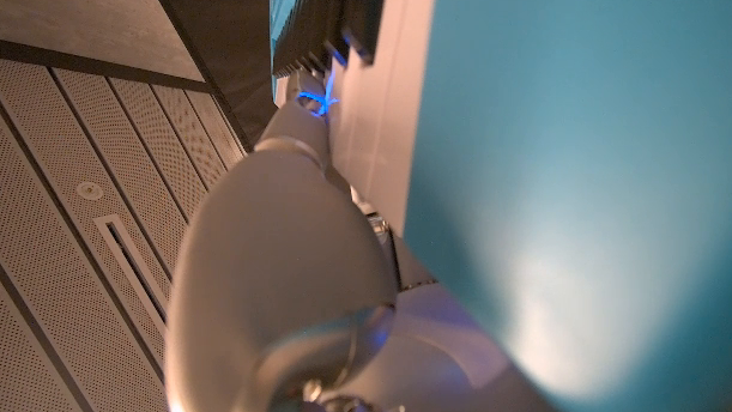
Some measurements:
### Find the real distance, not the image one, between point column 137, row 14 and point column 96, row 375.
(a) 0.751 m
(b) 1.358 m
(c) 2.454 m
b

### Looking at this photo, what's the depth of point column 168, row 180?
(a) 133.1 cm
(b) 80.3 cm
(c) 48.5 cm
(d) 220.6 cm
a

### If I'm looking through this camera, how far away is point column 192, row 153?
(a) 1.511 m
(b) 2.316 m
a

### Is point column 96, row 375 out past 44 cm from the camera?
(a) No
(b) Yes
b

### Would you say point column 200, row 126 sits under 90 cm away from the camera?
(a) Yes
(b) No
b

